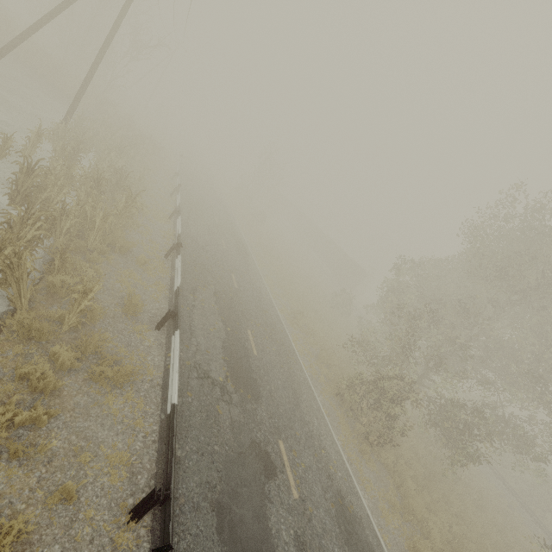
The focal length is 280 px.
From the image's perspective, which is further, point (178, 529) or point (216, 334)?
point (216, 334)

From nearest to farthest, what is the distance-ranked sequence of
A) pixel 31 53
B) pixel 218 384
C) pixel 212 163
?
1. pixel 218 384
2. pixel 31 53
3. pixel 212 163

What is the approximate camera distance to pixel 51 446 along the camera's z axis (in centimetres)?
461

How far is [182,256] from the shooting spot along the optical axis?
14.0m

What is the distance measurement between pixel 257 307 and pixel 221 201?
21.1 metres

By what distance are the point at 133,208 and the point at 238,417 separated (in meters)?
8.91

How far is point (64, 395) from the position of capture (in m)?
5.61

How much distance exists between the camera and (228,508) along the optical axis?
19.4ft

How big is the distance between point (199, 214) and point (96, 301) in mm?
15026

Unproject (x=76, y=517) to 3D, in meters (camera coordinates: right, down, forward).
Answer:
(-3.18, 3.85, 4.39)

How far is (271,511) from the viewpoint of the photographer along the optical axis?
6.53 meters

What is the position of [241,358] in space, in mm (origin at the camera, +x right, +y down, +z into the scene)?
(-1304, 3152, 10562)

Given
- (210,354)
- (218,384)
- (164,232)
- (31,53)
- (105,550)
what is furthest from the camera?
(31,53)

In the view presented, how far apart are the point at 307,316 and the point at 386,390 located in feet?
27.4

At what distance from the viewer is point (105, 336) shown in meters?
7.29

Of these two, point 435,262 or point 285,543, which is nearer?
point 285,543

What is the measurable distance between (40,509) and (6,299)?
189 inches

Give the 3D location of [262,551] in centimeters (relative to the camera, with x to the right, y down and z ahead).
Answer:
(-28, 570, 571)

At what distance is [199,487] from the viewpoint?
231 inches

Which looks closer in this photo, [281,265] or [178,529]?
[178,529]

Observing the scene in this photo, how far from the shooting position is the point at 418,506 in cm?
1066

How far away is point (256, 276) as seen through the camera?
20.1 meters
